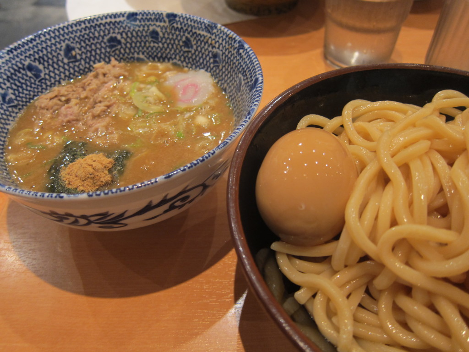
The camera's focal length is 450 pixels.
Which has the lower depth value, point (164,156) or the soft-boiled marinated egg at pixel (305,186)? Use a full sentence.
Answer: Of point (164,156) and the soft-boiled marinated egg at pixel (305,186), the one in front from the camera's view is the soft-boiled marinated egg at pixel (305,186).
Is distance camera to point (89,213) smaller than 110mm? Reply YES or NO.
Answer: NO
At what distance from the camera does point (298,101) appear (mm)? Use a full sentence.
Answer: Relative to the camera, point (298,101) sits at a depth of 230mm.
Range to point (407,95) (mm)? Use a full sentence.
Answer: In camera coordinates, point (407,95) has a depth of 243mm.
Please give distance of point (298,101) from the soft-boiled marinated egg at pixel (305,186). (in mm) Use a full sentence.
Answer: As the crow flies, point (298,101) to the soft-boiled marinated egg at pixel (305,186) is 58mm.
